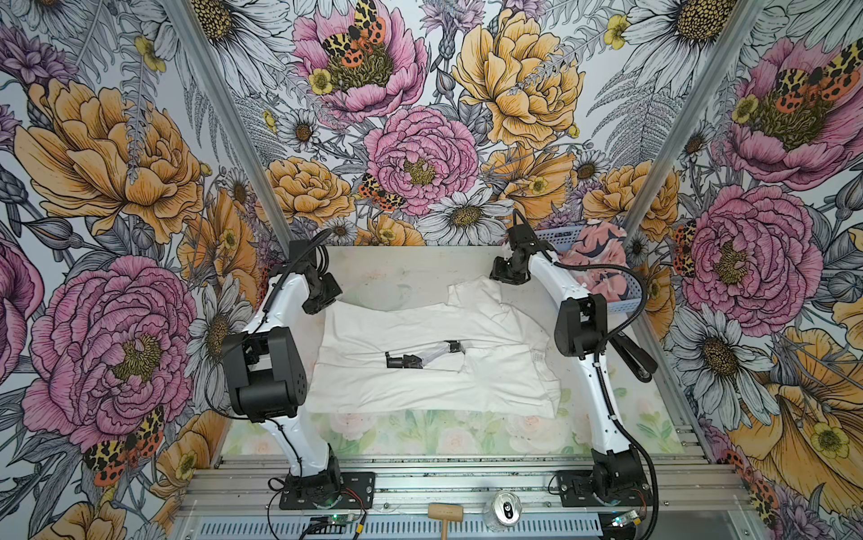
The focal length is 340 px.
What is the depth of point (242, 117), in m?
0.911
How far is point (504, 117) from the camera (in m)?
0.922
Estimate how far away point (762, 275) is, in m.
0.720
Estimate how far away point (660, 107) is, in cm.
90.3
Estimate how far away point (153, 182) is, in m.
0.672
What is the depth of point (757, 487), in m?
0.731
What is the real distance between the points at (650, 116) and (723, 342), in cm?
60.8
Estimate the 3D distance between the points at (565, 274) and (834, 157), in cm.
47.9
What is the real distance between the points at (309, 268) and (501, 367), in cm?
56.4
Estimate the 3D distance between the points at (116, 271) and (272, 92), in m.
0.553
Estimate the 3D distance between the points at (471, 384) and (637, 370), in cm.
45.6
